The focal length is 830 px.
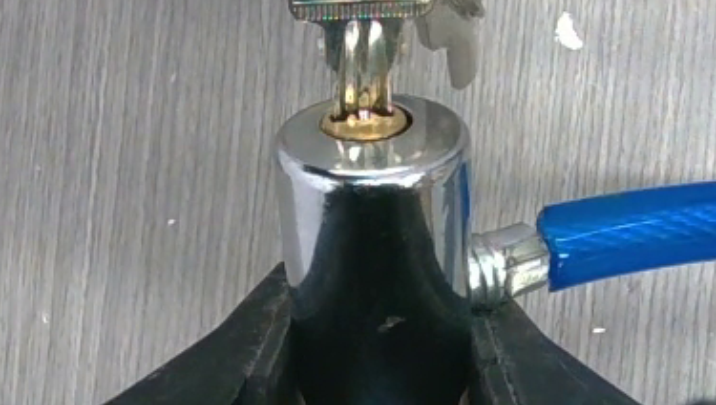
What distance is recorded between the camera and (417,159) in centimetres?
9.6

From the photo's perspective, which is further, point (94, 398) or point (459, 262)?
point (94, 398)

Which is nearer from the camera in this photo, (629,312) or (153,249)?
(629,312)

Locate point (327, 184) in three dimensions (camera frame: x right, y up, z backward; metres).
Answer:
(-0.003, 0.002, -0.096)

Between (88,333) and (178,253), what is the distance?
40 millimetres

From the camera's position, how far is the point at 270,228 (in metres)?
0.250

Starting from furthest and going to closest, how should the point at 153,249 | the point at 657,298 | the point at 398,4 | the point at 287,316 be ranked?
the point at 153,249, the point at 657,298, the point at 287,316, the point at 398,4

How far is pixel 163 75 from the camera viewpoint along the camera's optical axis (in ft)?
0.849

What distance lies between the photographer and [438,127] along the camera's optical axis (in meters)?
0.101

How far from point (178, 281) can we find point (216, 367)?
0.543 ft

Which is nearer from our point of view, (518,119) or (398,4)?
(398,4)

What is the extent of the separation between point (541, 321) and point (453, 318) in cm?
13.1

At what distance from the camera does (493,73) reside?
0.233 meters

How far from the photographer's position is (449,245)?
10.1 centimetres

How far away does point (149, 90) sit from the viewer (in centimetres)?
26.0

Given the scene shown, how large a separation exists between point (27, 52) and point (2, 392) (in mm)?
111

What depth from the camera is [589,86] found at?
0.227 metres

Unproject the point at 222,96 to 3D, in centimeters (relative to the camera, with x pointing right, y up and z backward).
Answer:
(-4.1, 3.3, -25.4)

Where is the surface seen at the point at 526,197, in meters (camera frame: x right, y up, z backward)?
(0.048, 0.001, -0.231)

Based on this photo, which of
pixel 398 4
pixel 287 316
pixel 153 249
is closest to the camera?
pixel 398 4

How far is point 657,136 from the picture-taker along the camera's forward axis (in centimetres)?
22.2

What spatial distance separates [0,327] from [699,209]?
0.761 ft
